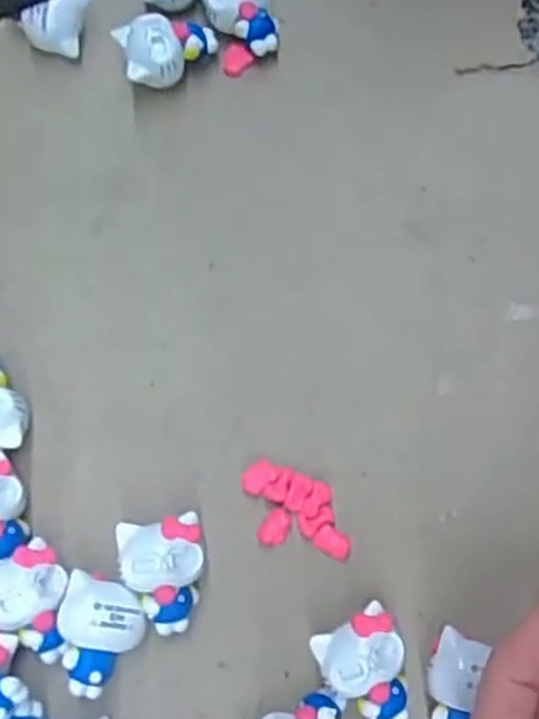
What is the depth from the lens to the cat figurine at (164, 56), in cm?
31.5
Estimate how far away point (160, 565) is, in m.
0.254
